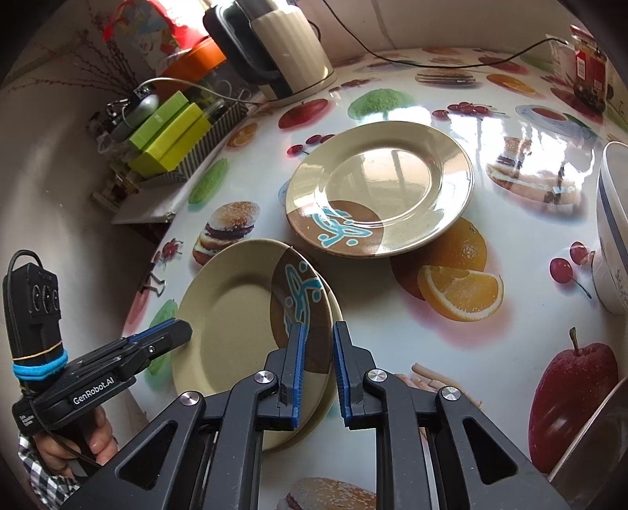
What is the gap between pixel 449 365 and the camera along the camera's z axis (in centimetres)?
10.8

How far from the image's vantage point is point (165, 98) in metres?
0.391

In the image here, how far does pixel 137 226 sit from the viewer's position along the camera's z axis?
2.732ft

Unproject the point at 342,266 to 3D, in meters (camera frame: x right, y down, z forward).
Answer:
(0.020, 0.000, 0.165)

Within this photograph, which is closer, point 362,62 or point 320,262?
point 320,262

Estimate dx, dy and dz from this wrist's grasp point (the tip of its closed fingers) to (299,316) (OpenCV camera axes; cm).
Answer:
(-0.9, -0.9, 0.4)

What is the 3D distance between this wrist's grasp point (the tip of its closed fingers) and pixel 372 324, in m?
0.035

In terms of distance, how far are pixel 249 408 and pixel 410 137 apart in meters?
0.218

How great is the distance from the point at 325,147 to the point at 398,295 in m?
0.154

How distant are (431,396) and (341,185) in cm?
16.6

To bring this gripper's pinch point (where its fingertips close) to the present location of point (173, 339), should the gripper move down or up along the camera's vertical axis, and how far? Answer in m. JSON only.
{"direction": "down", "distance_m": 0.019}

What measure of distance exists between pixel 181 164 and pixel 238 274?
336 millimetres

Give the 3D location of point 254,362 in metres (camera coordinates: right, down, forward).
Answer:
(-0.038, 0.062, 0.143)

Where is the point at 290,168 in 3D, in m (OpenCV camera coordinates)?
(-0.025, -0.107, 0.248)

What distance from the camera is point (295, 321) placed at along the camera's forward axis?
0.441 ft

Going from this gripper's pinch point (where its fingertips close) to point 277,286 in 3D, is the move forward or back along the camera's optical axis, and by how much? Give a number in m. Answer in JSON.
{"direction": "forward", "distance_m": 0.024}

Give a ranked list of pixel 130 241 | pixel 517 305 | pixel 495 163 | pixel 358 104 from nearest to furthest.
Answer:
pixel 517 305 < pixel 495 163 < pixel 358 104 < pixel 130 241

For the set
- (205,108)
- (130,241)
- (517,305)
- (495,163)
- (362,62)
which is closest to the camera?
(517,305)

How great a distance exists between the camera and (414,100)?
222 millimetres

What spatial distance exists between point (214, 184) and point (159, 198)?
233 millimetres

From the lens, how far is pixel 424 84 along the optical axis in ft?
0.767

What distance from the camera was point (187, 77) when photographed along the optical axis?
0.367 metres

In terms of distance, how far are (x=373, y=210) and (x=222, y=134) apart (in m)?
0.421

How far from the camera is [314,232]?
0.541 ft

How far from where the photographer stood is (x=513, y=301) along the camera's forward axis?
10.4cm

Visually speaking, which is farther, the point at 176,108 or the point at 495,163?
the point at 176,108

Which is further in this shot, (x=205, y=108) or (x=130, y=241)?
(x=130, y=241)
